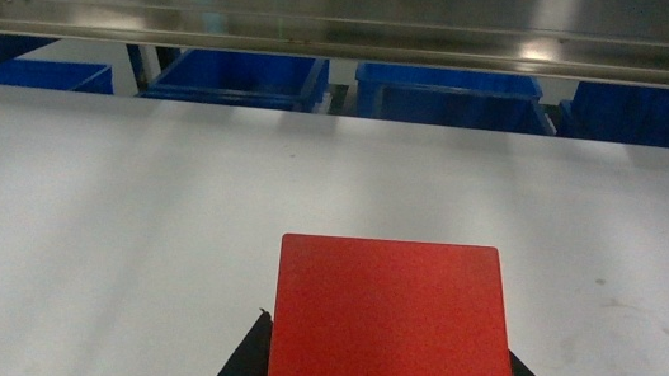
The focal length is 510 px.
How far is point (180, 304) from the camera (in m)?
0.345
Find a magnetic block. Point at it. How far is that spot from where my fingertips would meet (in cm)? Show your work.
Where the fingertips would meet: at (367, 332), depth ≈ 10.1 cm
Magnetic block: at (386, 360), depth ≈ 7.4 cm
Ahead = object depth - fingertip depth = 7.4 - 10.1 = -2.7 cm
Right of the fingertips ≈ 0.0 cm
Down from the fingertips ≈ -0.2 cm
Straight-line distance = √(ahead² + right² + down²) = √((-2.7)² + 0.0² + (-0.2)²) = 2.7 cm
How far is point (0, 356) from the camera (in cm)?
31.7
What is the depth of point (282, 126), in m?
0.491
